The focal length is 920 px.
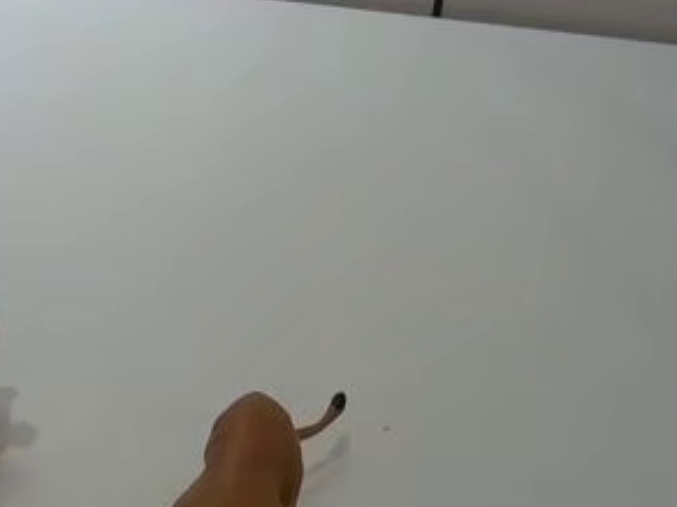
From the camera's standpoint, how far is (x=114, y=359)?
11.13 inches

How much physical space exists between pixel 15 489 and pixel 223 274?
4.42 inches

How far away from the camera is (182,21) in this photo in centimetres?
46.2

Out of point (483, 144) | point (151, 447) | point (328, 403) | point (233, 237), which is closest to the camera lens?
point (151, 447)

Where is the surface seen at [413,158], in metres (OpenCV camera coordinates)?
(0.029, -0.038, 0.388)

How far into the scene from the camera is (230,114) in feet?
1.326

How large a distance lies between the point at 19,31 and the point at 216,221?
0.178 m

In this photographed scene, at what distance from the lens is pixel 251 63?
0.438 meters

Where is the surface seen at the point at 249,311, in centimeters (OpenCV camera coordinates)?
(-3.0, 2.0, 30.7)

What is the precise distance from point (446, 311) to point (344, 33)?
0.644 feet

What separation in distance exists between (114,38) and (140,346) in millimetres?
212

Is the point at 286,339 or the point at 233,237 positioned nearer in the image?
the point at 286,339

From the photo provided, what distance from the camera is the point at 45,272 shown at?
31.3 centimetres

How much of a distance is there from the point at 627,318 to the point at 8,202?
0.745 feet

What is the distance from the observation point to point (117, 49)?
438 mm

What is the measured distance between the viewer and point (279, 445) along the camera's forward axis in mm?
196

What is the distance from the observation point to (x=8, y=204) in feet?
1.118

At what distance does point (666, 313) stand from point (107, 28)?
288 mm

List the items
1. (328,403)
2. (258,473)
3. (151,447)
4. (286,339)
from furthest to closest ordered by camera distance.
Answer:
(286,339)
(328,403)
(151,447)
(258,473)

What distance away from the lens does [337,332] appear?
0.304m

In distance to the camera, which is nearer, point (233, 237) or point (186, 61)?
point (233, 237)

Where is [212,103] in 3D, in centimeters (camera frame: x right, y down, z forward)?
(-5.6, -6.6, 41.0)

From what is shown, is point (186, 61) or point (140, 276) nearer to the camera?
point (140, 276)
